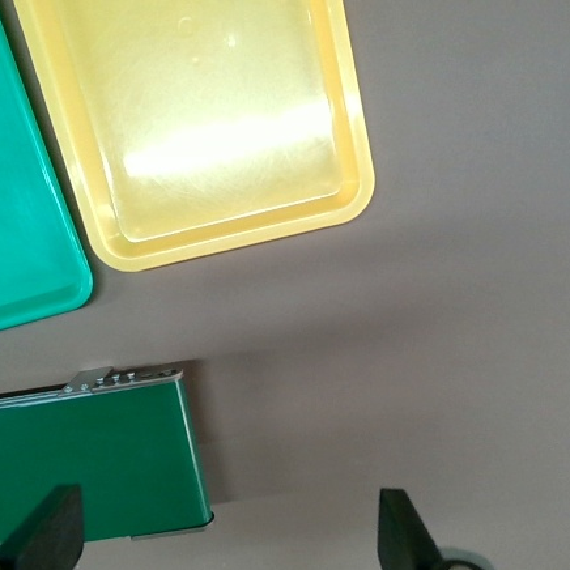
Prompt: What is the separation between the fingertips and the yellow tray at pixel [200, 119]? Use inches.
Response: 15.2 inches

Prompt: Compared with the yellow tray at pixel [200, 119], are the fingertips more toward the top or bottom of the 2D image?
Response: bottom

